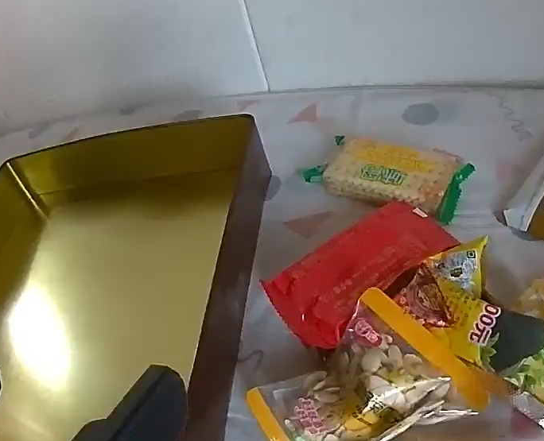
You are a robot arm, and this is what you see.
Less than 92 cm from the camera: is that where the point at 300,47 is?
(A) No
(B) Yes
B

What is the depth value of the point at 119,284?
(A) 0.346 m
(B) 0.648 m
A

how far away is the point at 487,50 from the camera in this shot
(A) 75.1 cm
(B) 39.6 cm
B

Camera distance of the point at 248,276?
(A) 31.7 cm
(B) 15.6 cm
A

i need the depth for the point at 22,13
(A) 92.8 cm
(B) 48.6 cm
B

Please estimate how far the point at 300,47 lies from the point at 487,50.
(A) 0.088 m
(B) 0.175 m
B

